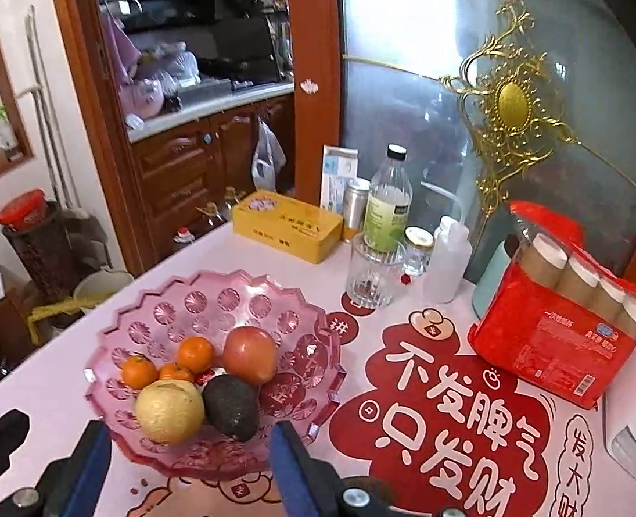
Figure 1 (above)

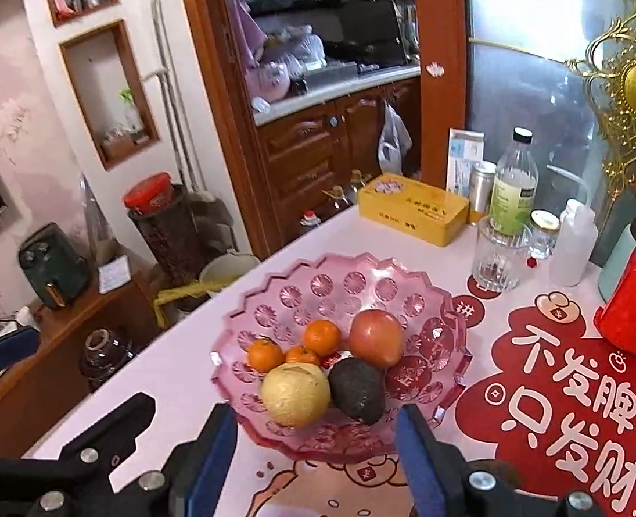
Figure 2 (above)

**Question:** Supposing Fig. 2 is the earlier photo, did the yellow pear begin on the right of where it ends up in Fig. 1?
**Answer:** yes

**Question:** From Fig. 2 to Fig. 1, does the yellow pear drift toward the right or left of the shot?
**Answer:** left

